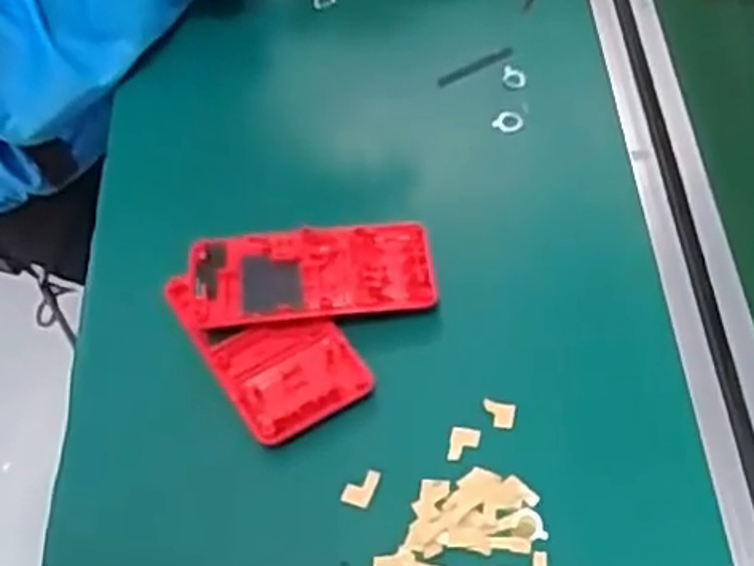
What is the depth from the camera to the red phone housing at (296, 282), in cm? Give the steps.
Edges: (187, 286), (433, 265)
Physical size parallel to the image plane ≈ 12.6 cm
Size in pixels = √((433 − 187)² + (286 − 265)²) = 247 px
Focal length ≈ 990 px
Depth = focal length × physical size ÷ size in pixels = 990 × 12.6 ÷ 247 = 50.5 cm
